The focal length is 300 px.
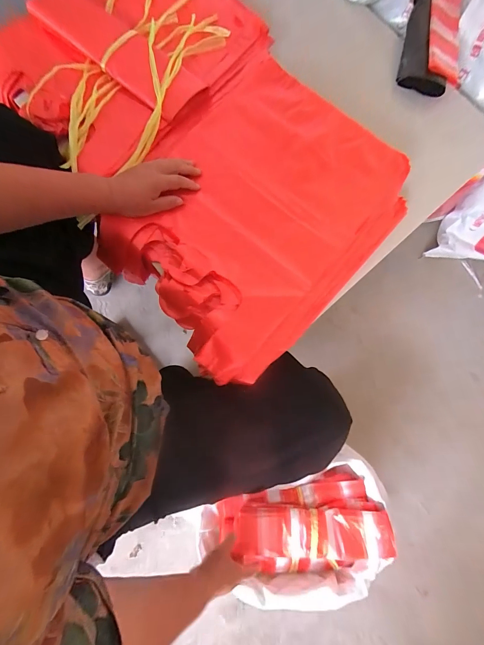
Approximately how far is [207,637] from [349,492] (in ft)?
1.75

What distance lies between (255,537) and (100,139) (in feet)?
2.80

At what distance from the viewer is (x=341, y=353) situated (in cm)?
94.3

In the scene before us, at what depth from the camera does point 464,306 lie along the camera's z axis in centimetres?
106.3

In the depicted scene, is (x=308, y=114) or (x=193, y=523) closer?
(x=308, y=114)

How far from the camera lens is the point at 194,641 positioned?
78.5 centimetres

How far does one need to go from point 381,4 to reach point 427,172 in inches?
16.38

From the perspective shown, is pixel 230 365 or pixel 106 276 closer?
pixel 230 365

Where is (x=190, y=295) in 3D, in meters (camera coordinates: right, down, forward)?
(-0.086, -0.047, 0.480)

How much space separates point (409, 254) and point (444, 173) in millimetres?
291

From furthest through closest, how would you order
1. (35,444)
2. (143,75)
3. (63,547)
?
(143,75) > (35,444) > (63,547)

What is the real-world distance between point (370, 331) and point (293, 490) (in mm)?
559

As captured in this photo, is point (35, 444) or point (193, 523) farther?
point (193, 523)

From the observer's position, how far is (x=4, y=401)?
20.8 centimetres

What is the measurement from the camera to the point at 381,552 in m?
0.65

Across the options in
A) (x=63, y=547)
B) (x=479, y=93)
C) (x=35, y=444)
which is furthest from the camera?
(x=479, y=93)

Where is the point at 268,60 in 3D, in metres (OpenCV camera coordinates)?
(0.052, -0.539, 0.567)

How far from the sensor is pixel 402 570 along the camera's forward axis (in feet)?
2.96

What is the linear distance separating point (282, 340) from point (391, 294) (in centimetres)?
70.9

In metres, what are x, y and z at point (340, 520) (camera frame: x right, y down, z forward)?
(0.206, 0.412, 0.664)

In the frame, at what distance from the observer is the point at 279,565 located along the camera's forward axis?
649mm

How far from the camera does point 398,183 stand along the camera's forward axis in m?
0.55

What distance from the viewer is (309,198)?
534mm
